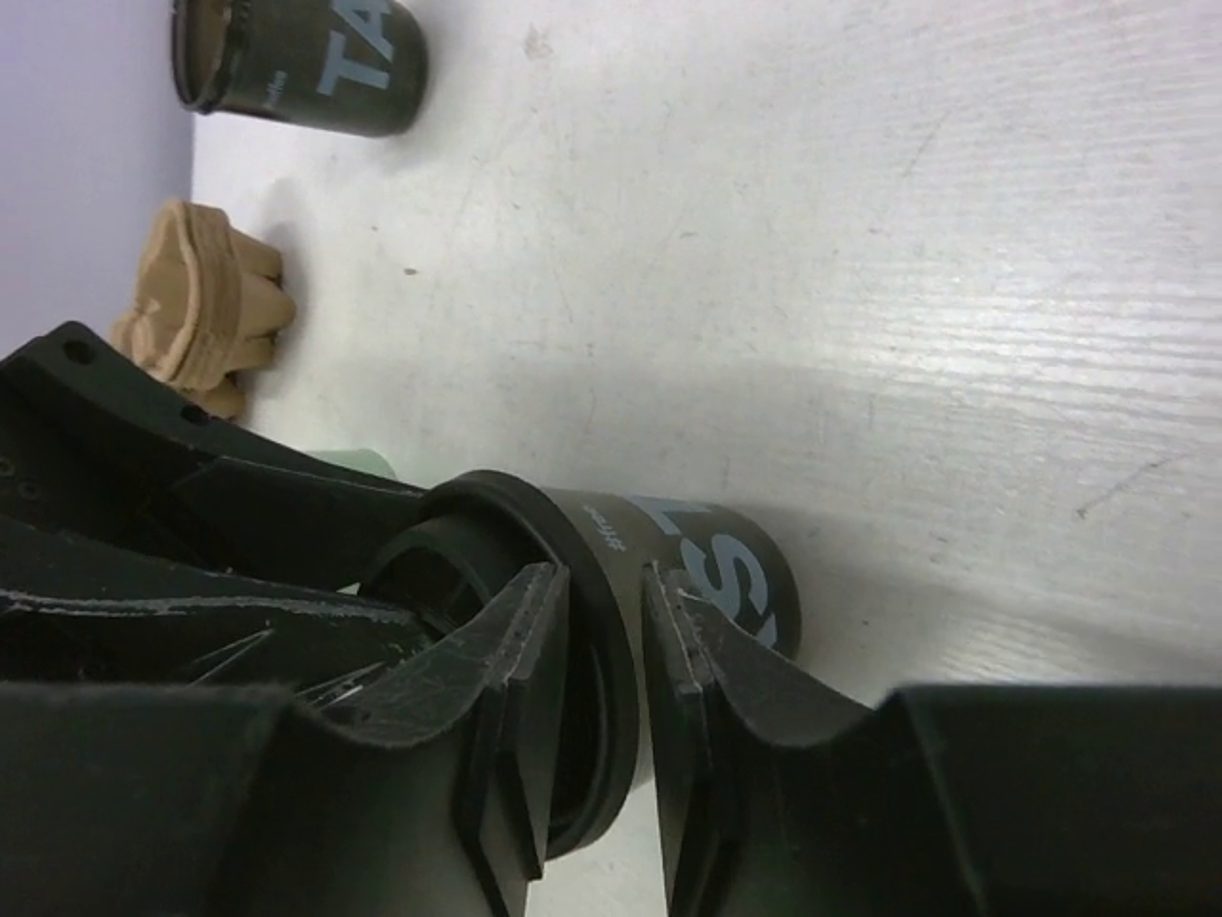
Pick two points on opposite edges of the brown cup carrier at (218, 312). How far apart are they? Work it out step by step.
Physical size ≈ 10.1 cm
Edges: (140, 266), (274, 346)
Apparent size = √((274 − 140)² + (346 − 266)²) = 156 px
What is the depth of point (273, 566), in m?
0.22
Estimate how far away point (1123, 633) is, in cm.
16.6
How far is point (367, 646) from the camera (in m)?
0.18
